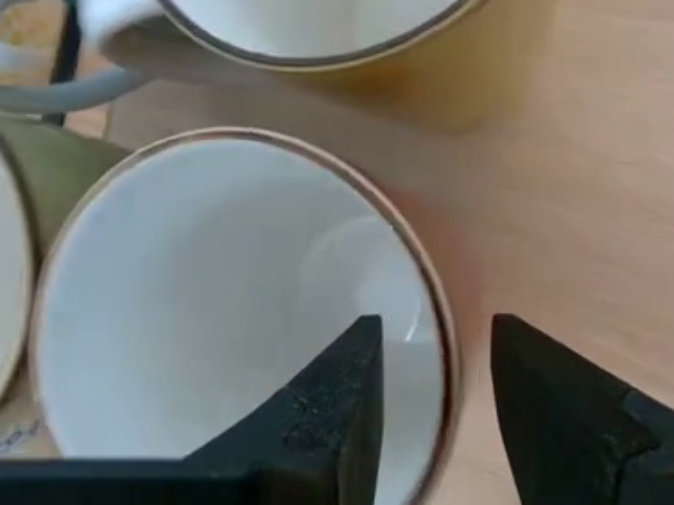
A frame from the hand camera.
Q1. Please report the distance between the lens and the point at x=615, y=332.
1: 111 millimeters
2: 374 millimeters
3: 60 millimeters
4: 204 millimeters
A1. 4

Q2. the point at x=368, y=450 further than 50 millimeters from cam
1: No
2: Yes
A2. 2

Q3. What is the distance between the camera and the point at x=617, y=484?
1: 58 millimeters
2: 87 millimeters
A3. 1

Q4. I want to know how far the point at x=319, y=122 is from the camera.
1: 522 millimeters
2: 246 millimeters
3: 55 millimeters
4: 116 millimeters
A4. 2

